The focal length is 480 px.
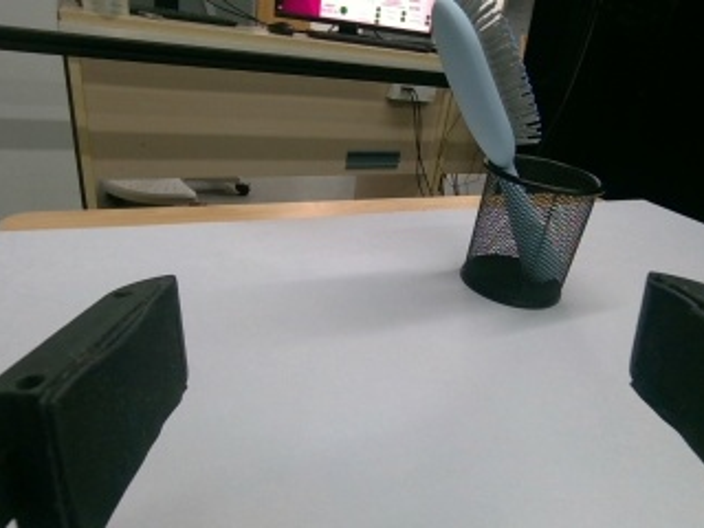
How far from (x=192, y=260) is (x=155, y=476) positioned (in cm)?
19.7

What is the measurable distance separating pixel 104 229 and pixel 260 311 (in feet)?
0.577

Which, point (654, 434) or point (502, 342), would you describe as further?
point (502, 342)

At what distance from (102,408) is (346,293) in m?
0.290

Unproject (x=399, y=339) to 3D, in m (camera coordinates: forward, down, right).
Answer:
(0.308, 0.049, 0.031)

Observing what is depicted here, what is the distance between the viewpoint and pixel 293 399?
0.813 ft

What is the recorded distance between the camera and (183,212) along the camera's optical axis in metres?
0.501

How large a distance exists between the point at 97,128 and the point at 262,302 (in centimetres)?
120.9

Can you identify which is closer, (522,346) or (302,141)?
(522,346)

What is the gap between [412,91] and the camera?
5.230 ft

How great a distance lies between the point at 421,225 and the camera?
496 mm

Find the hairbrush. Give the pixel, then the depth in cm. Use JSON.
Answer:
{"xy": [485, 75], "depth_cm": 29.3}

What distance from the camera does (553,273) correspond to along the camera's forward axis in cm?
35.7

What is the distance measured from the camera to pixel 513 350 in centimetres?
31.2

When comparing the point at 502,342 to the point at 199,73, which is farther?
the point at 199,73

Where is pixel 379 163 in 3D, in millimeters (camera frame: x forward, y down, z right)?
(1709, -359, 99)

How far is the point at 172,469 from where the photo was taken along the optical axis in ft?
0.662

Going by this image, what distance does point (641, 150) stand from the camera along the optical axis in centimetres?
148.6
